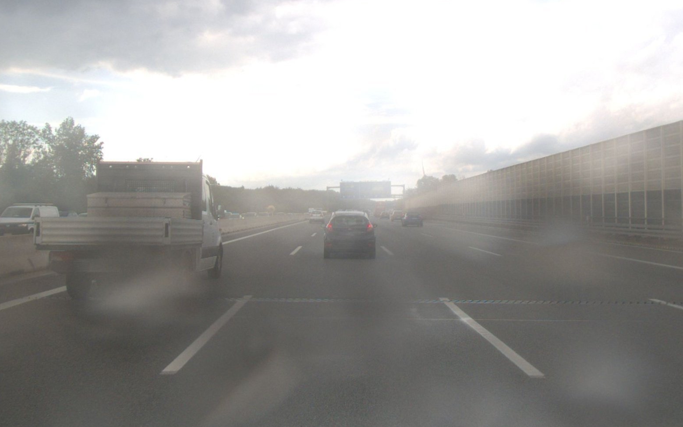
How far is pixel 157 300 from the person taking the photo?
406 inches

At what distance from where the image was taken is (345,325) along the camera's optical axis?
30.8ft

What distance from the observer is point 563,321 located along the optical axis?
32.6ft

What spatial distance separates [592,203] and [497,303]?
35648 millimetres

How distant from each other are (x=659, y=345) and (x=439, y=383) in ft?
10.6

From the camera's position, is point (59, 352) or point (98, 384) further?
point (59, 352)

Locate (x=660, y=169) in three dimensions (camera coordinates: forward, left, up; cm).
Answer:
(3516, -1594, 211)

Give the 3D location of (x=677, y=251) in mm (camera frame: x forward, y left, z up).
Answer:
(25831, -12329, -1336)

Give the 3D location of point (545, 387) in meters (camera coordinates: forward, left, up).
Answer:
(6.23, -1.79, -1.46)

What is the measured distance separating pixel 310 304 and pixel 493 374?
5196 mm

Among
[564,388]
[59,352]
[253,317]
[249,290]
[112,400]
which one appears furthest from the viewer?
[249,290]

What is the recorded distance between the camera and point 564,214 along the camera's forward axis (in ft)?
166

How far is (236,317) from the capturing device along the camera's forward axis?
33.1 feet

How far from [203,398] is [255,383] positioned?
0.51 m

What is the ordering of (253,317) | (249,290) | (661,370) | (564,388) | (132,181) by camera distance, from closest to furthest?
1. (564,388)
2. (661,370)
3. (253,317)
4. (132,181)
5. (249,290)

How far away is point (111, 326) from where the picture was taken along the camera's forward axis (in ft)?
30.8

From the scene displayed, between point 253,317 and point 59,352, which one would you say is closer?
point 59,352

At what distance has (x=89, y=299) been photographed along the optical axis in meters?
10.4

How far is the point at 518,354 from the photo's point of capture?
24.8 feet

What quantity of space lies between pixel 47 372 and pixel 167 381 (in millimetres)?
1253

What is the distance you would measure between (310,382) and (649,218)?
3441cm

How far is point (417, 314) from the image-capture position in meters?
10.5

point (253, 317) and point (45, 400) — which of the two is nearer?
point (45, 400)
